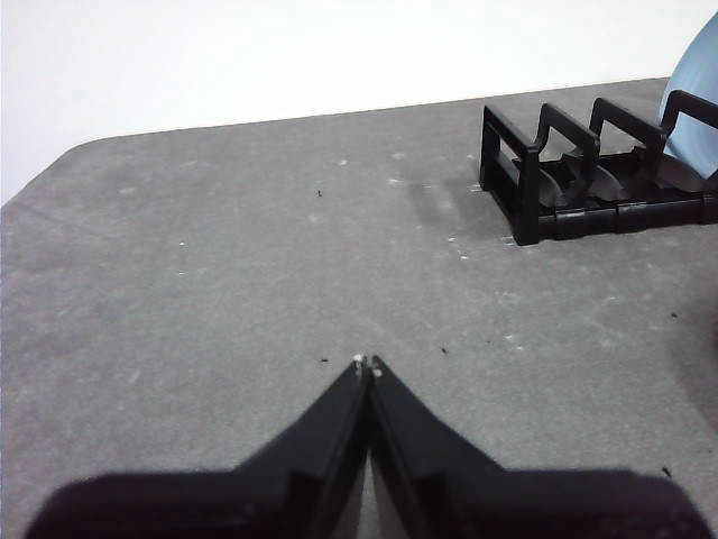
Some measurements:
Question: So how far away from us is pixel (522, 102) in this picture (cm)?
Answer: 71.9

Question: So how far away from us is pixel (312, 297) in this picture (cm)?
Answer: 36.4

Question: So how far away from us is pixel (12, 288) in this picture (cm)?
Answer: 40.6

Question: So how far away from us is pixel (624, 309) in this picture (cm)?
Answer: 32.8

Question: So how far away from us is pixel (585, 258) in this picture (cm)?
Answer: 37.8

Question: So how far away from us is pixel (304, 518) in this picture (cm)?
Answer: 6.3

